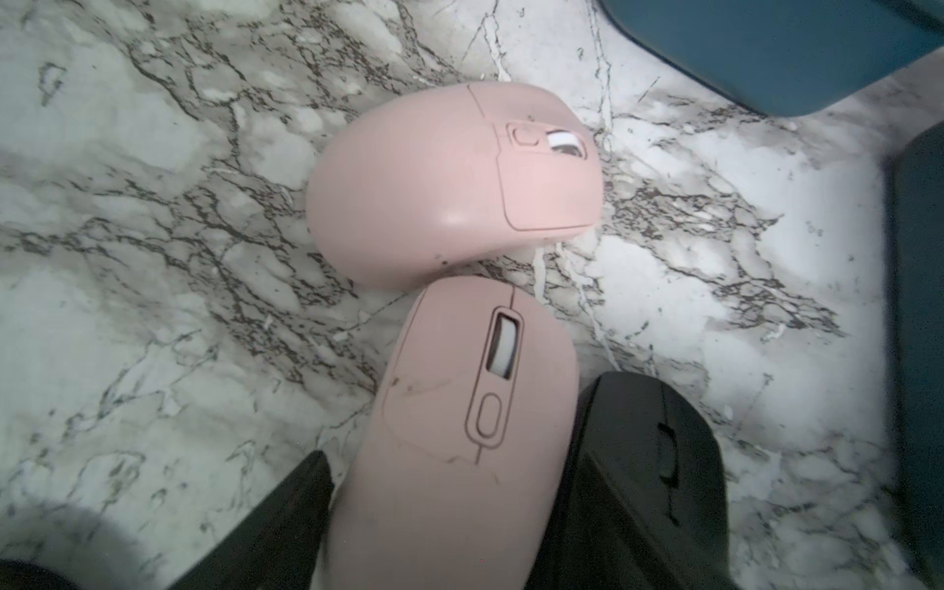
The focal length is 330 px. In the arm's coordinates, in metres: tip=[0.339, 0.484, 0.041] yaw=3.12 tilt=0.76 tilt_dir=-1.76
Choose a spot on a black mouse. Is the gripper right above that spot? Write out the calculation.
Black mouse: pixel (637, 527)
Going straight down, the gripper lands at: (464, 477)
Error right in the picture ≈ 0.031 m
Error up in the picture ≈ -0.002 m
Picture right, in the arm's axes = (cos(yaw), sin(yaw)) = (cos(3.12), sin(3.12)) = (-1.000, 0.022)
Picture up, in the arm's axes = (-sin(yaw), cos(yaw)) = (-0.022, -1.000)
Move = error right × picture right + error up × picture up = 0.031 × (-1.000, 0.022) + (-0.002) × (-0.022, -1.000) = (-0.031, 0.003) m
Target = tip + move = (0.339, 0.484) + (-0.031, 0.003) = (0.308, 0.487) m
Distance to move = √((-0.031)² + 0.003²) = 0.031 m
Lined up (within 0.02 m)? 0.031 ≥ 0.02, so no
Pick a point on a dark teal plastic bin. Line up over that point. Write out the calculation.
Dark teal plastic bin: pixel (784, 56)
Going straight down, the gripper lands at: (464, 477)
Error right in the picture ≈ 0.135 m
Error up in the picture ≈ 0.152 m
Picture right, in the arm's axes = (cos(yaw), sin(yaw)) = (cos(3.12), sin(3.12)) = (-1.000, 0.022)
Picture up, in the arm's axes = (-sin(yaw), cos(yaw)) = (-0.022, -1.000)
Move = error right × picture right + error up × picture up = 0.135 × (-1.000, 0.022) + 0.152 × (-0.022, -1.000) = (-0.138, -0.149) m
Target = tip + move = (0.339, 0.484) + (-0.138, -0.149) = (0.201, 0.335) m
Distance to move = √((-0.138)² + (-0.149)²) = 0.203 m
Lined up already (within 0.02 m)? 0.203 ≥ 0.02, so no
